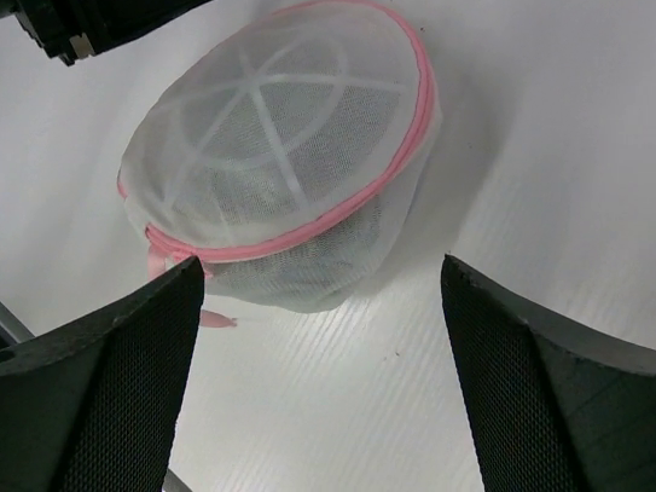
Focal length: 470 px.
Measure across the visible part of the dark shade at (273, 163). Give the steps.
True size ≈ 16.8 cm
Endpoints: (224, 295), (335, 0)
Size in the image = sqrt((335 - 224)^2 + (295 - 0)^2) = 315 px
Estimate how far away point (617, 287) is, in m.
0.232
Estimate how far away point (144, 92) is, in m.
0.369
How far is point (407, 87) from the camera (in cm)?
21.2
